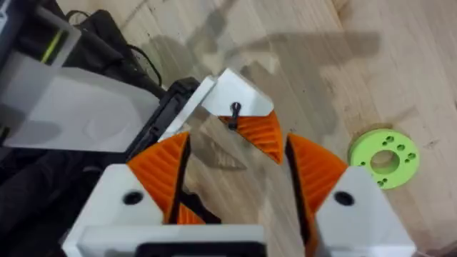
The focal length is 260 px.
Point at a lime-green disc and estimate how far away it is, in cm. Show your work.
Position in the image: (383, 140)
Edge pixels: (361, 137), (412, 176)
Apparent span = √((412 - 361)² + (176 - 137)²) = 64 px
Physical span ≈ 8.9 cm
Depth = focal length × physical span / apparent span = 260 × 8.9 / 64 = 36.2 cm
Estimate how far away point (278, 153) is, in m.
0.242
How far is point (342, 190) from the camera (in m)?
0.118
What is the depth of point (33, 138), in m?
0.158
